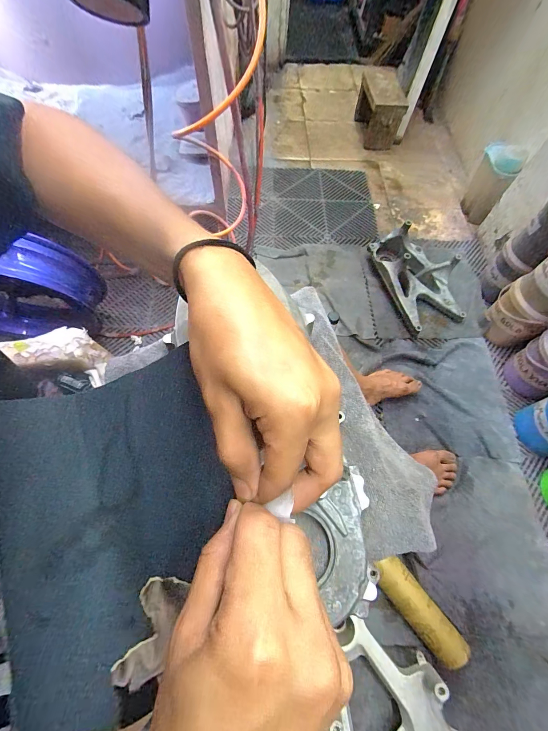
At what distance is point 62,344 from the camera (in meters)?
0.41

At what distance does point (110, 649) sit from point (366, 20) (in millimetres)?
2847

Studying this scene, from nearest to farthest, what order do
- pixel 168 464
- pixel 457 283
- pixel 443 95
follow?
pixel 168 464 → pixel 457 283 → pixel 443 95

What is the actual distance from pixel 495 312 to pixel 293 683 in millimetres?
1097

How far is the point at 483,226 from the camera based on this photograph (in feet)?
3.90

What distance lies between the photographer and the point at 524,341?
0.91 m

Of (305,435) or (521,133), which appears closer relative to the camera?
(305,435)

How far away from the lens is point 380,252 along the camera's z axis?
1.09m

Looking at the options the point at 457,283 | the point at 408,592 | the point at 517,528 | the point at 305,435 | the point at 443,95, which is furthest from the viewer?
the point at 443,95

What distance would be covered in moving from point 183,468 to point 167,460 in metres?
0.02

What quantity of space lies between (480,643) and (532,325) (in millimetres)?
779

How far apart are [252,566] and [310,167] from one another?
156.8 centimetres

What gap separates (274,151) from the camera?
1.42 m

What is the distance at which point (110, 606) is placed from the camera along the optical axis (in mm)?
246

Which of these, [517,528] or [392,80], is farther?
[392,80]

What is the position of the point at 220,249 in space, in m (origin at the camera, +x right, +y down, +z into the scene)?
(-0.029, -0.064, 0.173)

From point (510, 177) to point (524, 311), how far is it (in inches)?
20.47

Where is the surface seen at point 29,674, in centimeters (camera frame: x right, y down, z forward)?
(-17.1, 21.6, 22.0)

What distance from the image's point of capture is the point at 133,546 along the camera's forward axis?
26.0 cm

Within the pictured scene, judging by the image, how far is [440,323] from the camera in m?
1.00

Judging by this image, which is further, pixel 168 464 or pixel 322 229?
pixel 322 229

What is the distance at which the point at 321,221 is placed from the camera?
1.21 m

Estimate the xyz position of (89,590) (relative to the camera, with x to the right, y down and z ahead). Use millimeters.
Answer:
(-143, 174, 244)
